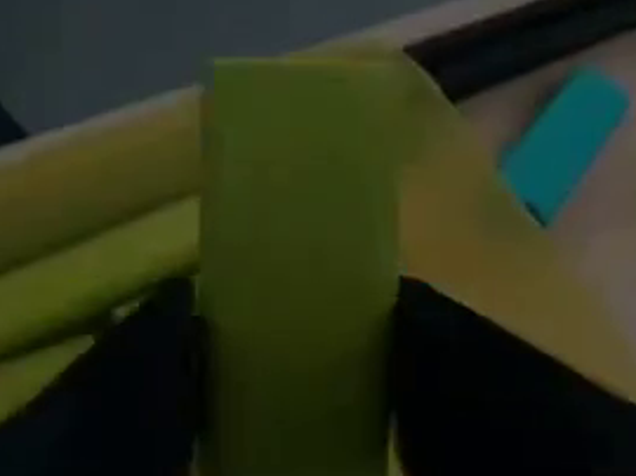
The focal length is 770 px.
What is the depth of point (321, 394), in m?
0.096
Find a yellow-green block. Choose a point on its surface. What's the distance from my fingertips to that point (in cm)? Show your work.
Where the fingertips would meet: pixel (289, 314), depth: about 11.0 cm
Yellow-green block: pixel (300, 114), depth: about 9.6 cm
Ahead = object depth - fingertip depth = 9.6 - 11.0 = -1.4 cm
Right of the fingertips: about 0.0 cm
Down from the fingertips: about -2.7 cm
Distance = sqrt(ahead^2 + right^2 + down^2) = sqrt((-1.4)^2 + 0.0^2 + (-2.7)^2) = 3.0 cm
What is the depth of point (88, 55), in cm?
129.8
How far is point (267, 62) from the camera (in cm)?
9.6
